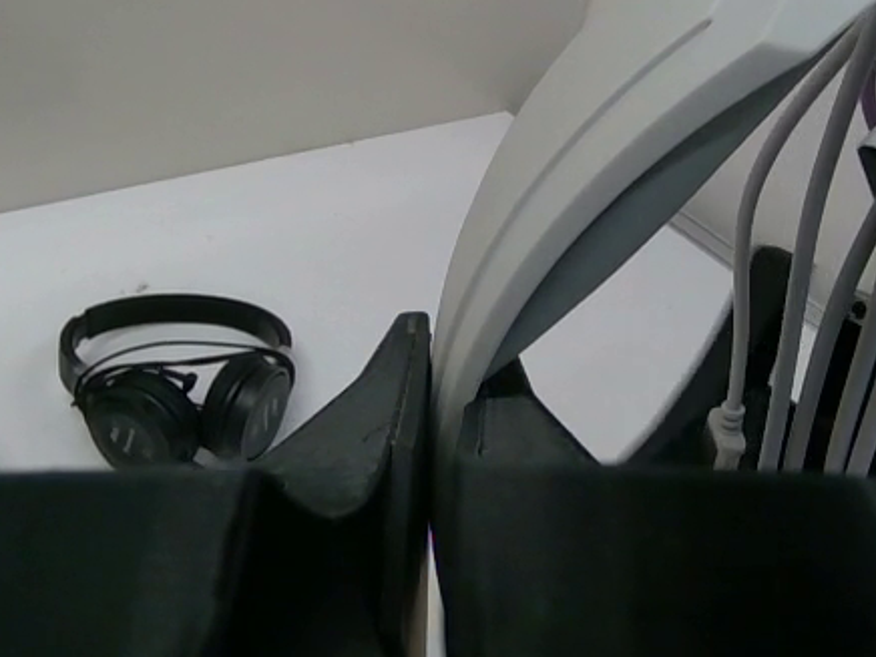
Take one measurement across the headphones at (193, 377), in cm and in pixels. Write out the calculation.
Real size ≈ 14.2 cm
Opposite edges: (66, 386), (294, 371)
Size in pixels = √((294 - 66)² + (386 - 371)²) = 228 px
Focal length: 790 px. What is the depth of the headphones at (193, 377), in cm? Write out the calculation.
Distance = focal length × real size / size in pixels = 790 × 14.2 / 228 = 49.2 cm
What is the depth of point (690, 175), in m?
0.10
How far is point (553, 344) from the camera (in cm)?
68.0
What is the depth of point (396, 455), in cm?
8.6
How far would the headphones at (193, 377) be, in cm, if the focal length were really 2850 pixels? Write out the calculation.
Distance = focal length × real size / size in pixels = 2850 × 14.2 / 228 = 177.5 cm
